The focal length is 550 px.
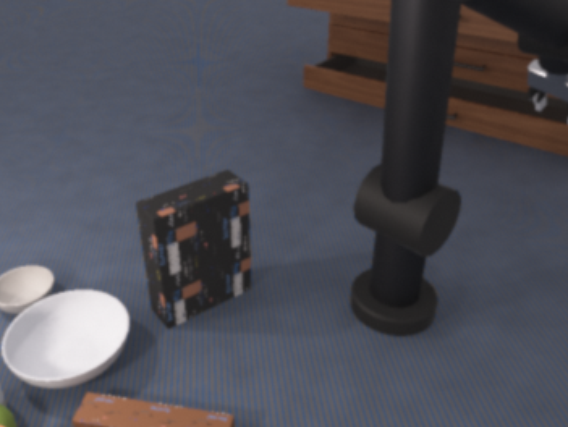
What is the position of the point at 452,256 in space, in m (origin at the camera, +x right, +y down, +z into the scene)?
(0.305, 0.077, 1.042)

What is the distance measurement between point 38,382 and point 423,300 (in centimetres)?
57.3

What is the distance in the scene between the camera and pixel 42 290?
0.93 metres

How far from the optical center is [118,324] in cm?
83.9

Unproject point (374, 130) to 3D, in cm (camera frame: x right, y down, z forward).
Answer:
(24.1, -22.4, 149.9)

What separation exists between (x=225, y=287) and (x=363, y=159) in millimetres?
588

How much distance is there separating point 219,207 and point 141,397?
0.29 metres

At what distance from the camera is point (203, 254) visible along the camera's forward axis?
2.775 feet

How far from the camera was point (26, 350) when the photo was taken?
0.80 meters

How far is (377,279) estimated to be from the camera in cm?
86.6

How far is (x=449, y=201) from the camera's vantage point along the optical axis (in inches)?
30.58

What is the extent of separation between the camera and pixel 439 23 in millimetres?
621

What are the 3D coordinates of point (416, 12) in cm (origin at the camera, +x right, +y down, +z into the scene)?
(14.6, -22.3, 61.7)

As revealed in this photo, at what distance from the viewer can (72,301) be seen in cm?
86.2

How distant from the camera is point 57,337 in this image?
84.3 cm
